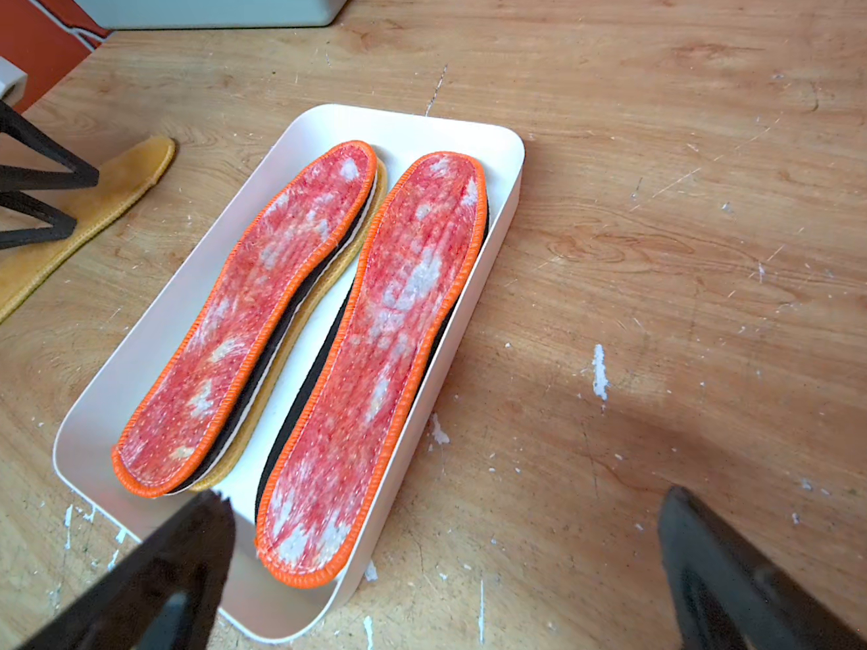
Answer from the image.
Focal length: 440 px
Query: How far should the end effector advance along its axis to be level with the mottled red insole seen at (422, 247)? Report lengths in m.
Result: 0.180 metres
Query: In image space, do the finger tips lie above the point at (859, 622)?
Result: yes
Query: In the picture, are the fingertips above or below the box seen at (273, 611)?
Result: above
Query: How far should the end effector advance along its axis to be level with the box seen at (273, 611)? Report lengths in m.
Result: 0.055 metres
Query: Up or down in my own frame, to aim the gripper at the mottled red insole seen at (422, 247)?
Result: down
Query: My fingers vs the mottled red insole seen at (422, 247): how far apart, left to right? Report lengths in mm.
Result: left: 14 millimetres
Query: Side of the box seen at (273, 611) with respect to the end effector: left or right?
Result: left
